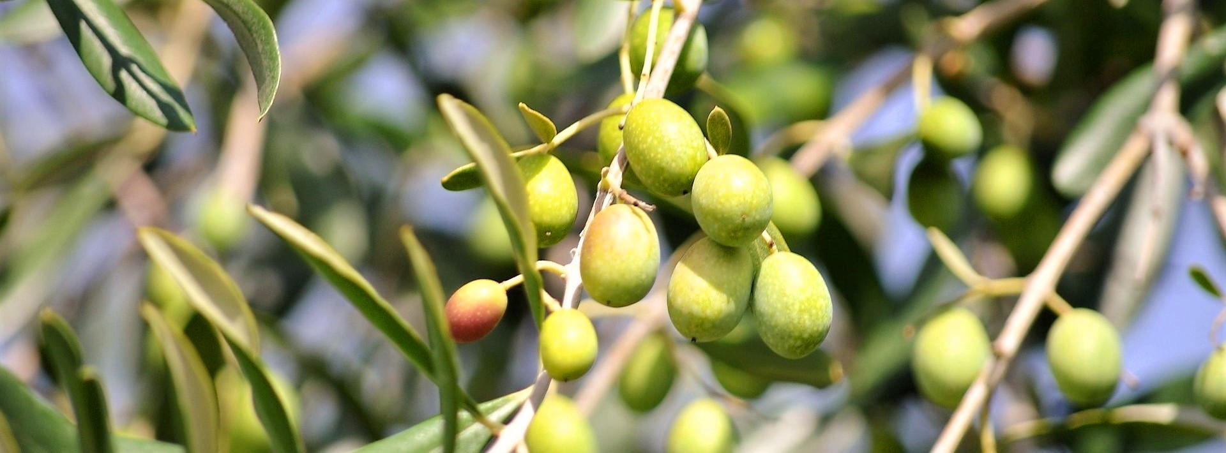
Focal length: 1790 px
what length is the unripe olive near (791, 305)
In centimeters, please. 2.0 centimetres
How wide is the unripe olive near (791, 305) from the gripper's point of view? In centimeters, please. 1.4 centimetres
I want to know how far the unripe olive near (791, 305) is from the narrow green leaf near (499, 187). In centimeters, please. 6.6 centimetres
